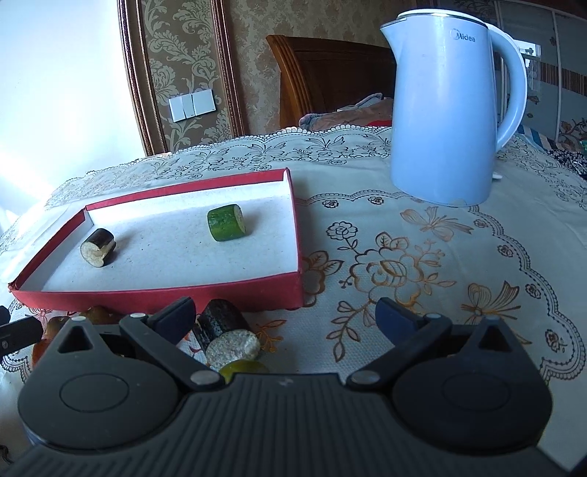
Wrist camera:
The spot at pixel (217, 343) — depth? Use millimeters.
approximately 140 millimeters
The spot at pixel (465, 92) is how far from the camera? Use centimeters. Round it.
approximately 22 centimeters
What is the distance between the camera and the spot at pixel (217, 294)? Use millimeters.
approximately 173 millimeters
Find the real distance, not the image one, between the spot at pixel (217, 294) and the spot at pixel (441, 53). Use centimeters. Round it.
approximately 31 centimeters
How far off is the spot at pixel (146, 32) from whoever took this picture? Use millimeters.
approximately 658 millimeters
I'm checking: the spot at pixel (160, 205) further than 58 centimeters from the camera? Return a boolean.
false
